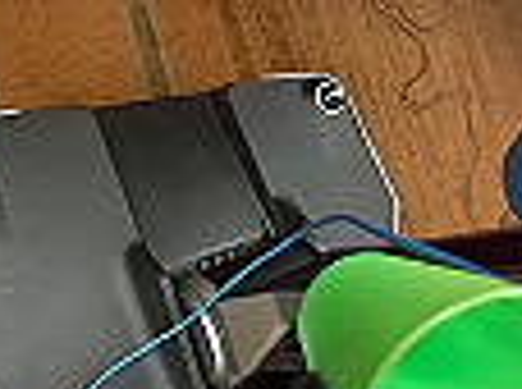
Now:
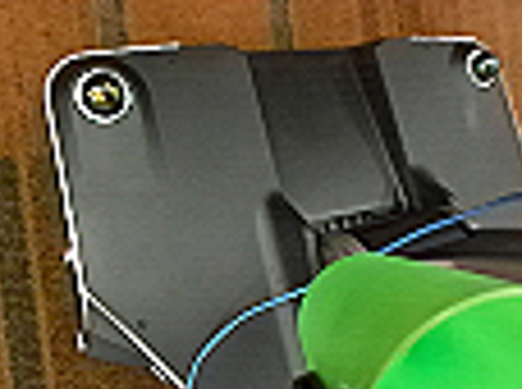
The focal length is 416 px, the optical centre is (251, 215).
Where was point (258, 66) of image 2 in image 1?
[108, 122]
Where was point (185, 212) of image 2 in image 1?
[36, 279]
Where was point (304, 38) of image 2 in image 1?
[180, 83]
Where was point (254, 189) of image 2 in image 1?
[111, 245]
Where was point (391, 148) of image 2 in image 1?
[253, 182]
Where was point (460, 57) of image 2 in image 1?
[309, 91]
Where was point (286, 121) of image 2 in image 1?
[144, 171]
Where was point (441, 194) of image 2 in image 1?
[306, 219]
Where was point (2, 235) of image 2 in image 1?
out of view
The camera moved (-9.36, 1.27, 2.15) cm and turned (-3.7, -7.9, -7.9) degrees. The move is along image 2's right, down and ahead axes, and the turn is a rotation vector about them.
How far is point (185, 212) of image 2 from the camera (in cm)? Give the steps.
Match in image 1: (36, 279)
Lens distortion: small
Without the rotation = (36, 279) rotated by (3.7, 7.9, 7.9) degrees = (101, 224)
Shift in x = 101 - 185 = -84 px
Pixels from centre = 101 - 251 = -150 px
Depth = (focal length * move right - pixels from centre * move ahead) / shift = (416 * (-9.36) - (-150) * 2.15) / (-84) = (-3893.76 - (-322.5)) / (-84) = -3571.26 / (-84) = 42.5 cm
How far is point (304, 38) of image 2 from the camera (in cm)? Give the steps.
Match in image 1: (180, 83)
Lens distortion: small
Without the rotation = (180, 83) rotated by (3.7, 7.9, 7.9) degrees = (258, 50)
Shift in x = 258 - 304 = -46 px
Pixels from centre = 258 - 251 = 7 px
Depth = (focal length * move right - pixels from centre * move ahead) / shift = (416 * (-9.36) - 7 * 2.15) / (-46) = (-3893.76 - 15.05) / (-46) = -3908.81 / (-46) = 85.0 cm
